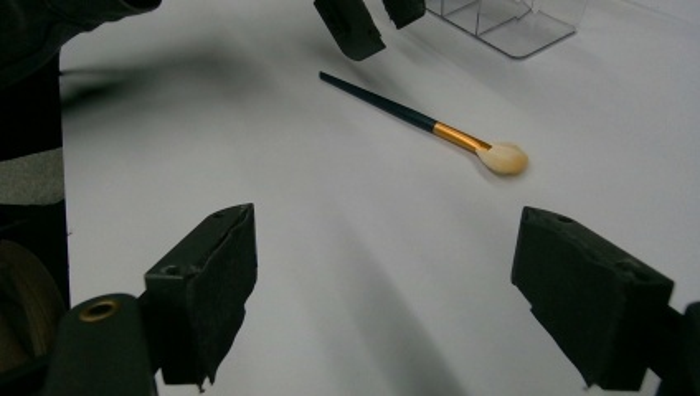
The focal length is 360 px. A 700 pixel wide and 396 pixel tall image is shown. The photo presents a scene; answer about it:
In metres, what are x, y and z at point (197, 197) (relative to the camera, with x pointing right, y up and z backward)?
(-0.096, 0.000, -0.225)

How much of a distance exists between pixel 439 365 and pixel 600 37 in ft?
0.824

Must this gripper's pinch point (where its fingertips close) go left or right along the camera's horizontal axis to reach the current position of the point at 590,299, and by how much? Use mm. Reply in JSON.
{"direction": "right", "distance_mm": 40}

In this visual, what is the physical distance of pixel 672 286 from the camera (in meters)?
0.063

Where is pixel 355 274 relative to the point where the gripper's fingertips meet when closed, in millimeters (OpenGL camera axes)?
(-6, -31, -62)

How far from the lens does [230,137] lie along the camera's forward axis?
0.254 meters

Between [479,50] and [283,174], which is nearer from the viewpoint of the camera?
[283,174]

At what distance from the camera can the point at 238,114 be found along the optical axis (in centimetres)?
26.8

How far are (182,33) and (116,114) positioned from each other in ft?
0.399

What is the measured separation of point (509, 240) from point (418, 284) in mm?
49

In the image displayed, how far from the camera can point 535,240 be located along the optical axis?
8.9 centimetres

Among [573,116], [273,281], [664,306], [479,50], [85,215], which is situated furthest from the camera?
[479,50]

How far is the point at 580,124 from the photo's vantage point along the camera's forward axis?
206 millimetres

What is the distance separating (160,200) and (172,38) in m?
0.217

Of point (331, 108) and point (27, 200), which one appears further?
point (27, 200)

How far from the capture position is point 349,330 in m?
0.159

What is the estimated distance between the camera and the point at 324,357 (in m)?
0.154

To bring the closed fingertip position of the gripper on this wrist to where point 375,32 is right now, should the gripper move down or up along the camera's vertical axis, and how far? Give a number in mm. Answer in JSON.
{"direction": "up", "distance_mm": 94}

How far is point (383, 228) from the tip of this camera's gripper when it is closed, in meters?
0.076

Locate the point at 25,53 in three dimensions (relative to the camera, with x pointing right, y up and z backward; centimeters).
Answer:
(-24.4, 10.9, -26.9)

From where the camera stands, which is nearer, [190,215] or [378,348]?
[378,348]

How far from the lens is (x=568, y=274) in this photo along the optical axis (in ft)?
0.255

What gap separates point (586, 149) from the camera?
194 mm

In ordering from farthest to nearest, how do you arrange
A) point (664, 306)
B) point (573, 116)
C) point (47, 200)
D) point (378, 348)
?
point (47, 200) → point (573, 116) → point (378, 348) → point (664, 306)

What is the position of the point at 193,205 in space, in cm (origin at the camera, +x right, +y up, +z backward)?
(-9.6, -0.5, -22.1)

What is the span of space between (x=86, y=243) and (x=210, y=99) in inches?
5.35
